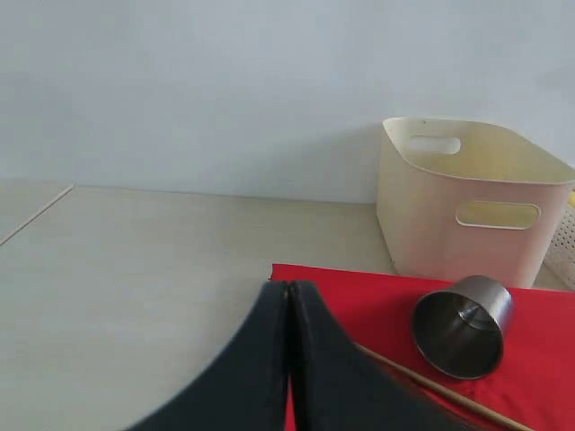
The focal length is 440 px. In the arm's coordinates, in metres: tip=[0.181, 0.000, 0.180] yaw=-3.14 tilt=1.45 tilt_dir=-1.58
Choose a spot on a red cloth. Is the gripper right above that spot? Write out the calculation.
Red cloth: pixel (530, 388)
Going straight down, the gripper lands: below the picture
Error right in the picture ≈ 0.204 m
Error up in the picture ≈ 0.151 m
Picture right, in the arm's axes = (cos(yaw), sin(yaw)) = (cos(-3.14), sin(-3.14)) = (-1.000, -0.002)
Picture up, in the arm's axes = (-sin(yaw), cos(yaw)) = (0.002, -1.000)
Move = error right × picture right + error up × picture up = 0.204 × (-1.000, -0.002) + 0.151 × (0.002, -1.000) = (-0.204, -0.151) m
Target = tip + move = (0.181, 0.000) + (-0.204, -0.151) = (-0.023, -0.151) m
Distance to move = √((-0.204)² + (-0.151)²) = 0.254 m
Lined up (within 0.02 m)? 0.254 ≥ 0.02, so no
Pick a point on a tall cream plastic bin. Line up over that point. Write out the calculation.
Tall cream plastic bin: pixel (460, 183)
Going straight down, the gripper lands: below the picture
Error right in the picture ≈ 0.170 m
Error up in the picture ≈ 0.289 m
Picture right, in the arm's axes = (cos(yaw), sin(yaw)) = (cos(-3.14), sin(-3.14)) = (-1.000, -0.002)
Picture up, in the arm's axes = (-sin(yaw), cos(yaw)) = (0.002, -1.000)
Move = error right × picture right + error up × picture up = 0.170 × (-1.000, -0.002) + 0.289 × (0.002, -1.000) = (-0.169, -0.289) m
Target = tip + move = (0.181, 0.000) + (-0.169, -0.289) = (0.012, -0.289) m
Distance to move = √((-0.169)² + (-0.289)²) = 0.335 m
Lined up already (within 0.02 m)? 0.335 ≥ 0.02, so no
